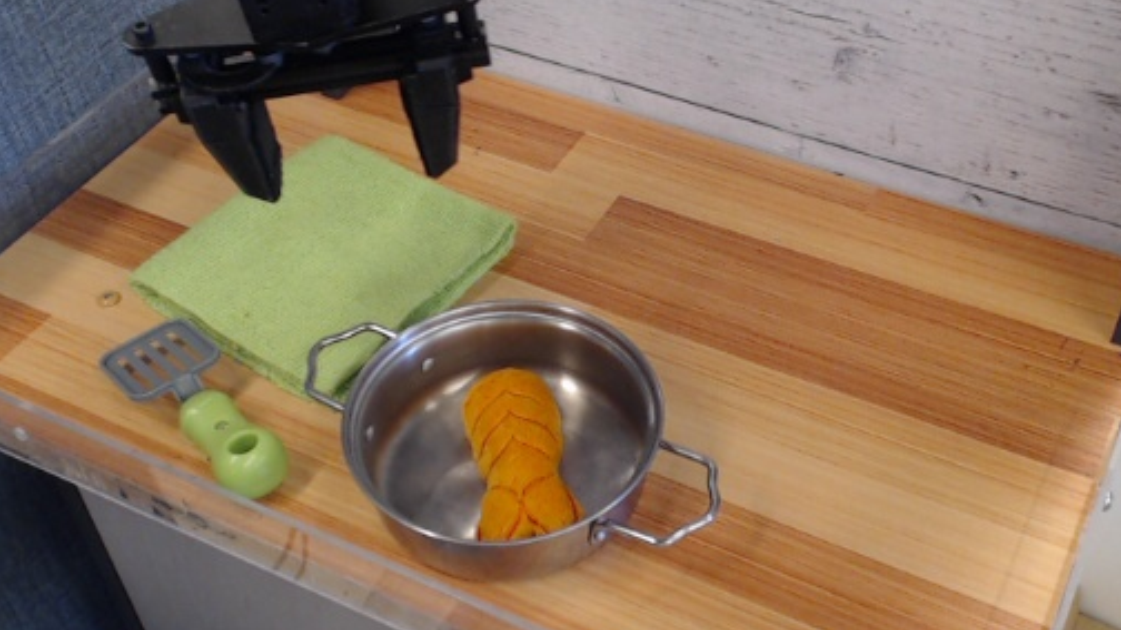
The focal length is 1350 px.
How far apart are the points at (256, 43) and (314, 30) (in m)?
0.017
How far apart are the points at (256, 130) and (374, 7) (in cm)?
6.2
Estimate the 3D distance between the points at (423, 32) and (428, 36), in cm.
0.2
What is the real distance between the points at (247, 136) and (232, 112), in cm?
1.1
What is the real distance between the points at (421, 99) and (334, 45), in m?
0.031
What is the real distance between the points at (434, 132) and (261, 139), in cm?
5.6
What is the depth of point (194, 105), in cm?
39.3
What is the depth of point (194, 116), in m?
0.397
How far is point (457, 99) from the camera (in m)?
0.410
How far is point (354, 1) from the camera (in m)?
0.391
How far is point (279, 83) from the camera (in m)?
0.404
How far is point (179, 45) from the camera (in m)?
0.384
